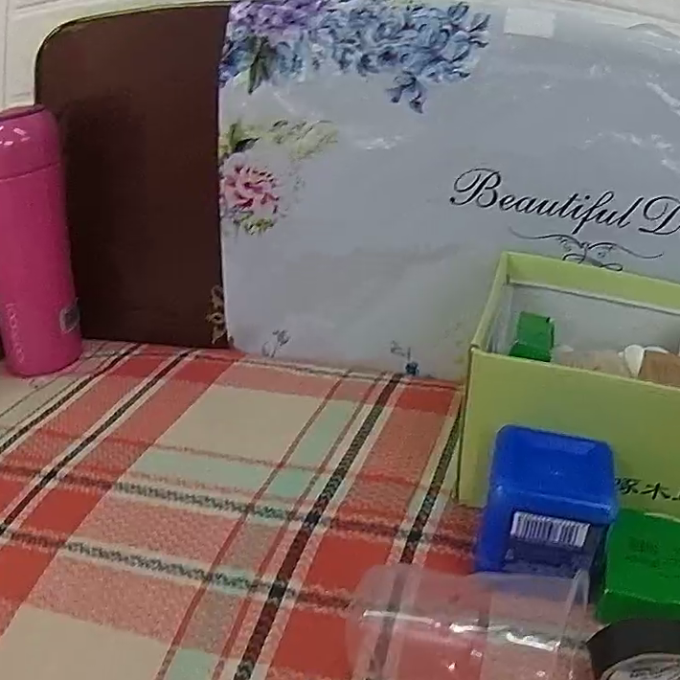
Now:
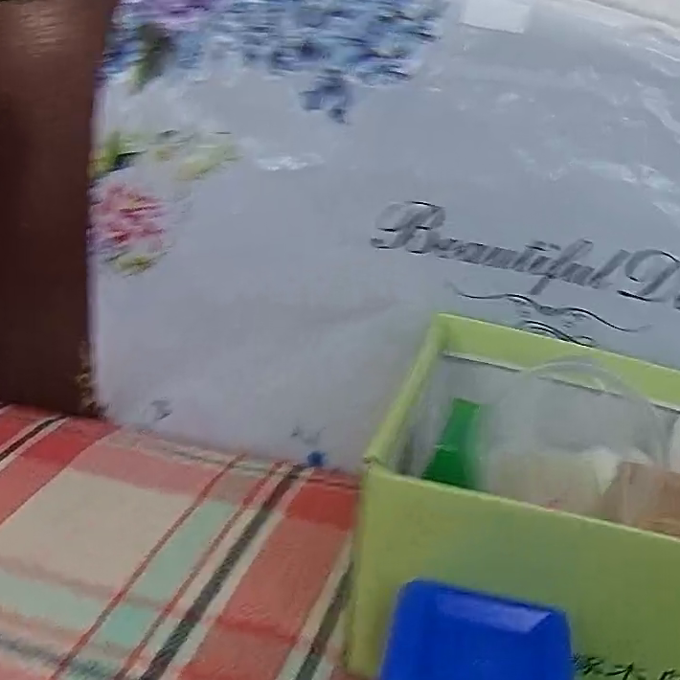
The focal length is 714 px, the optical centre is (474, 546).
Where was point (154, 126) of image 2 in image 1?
[268, 118]
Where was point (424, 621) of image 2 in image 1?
[515, 448]
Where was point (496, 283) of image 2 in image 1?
[545, 226]
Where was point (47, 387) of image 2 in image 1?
[180, 327]
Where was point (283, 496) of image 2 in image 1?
[391, 395]
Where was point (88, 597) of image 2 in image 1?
[256, 466]
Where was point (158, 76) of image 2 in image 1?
[267, 78]
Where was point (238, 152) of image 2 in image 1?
[338, 136]
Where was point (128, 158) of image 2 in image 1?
[247, 143]
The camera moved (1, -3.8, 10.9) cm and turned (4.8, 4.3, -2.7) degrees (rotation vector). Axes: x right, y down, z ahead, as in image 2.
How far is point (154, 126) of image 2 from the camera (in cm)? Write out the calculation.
Same point in image 1: (268, 118)
Lens distortion: too large to triangulate
Estimated depth ≈ 28.3 cm
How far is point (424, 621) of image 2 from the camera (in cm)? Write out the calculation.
Same point in image 1: (515, 448)
Lens distortion: small
Corrected for the turn = (515, 448) rotated by (-4.8, -4.3, 2.7) degrees = (464, 509)
Parallax in y = 509 - 621 = -112 px
Pixels from centre = 509 - 546 = -37 px
Depth = (focal length · move down - pixels from centre · move ahead) / parallax = (714 · (-3.8) - (-37) · 10.9) / (-112) = (-2713.2 - (-403.3)) / (-112) = -2309.9 / (-112) = 20.6 cm
